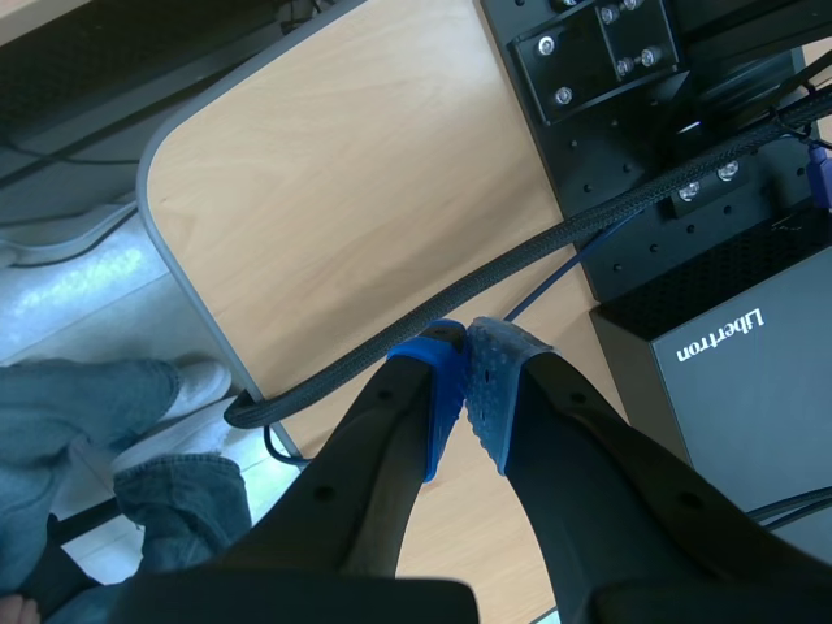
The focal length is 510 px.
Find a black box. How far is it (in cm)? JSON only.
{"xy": [718, 350], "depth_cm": 29.7}
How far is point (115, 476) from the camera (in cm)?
85.8
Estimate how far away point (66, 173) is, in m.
0.553
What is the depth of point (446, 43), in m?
0.300
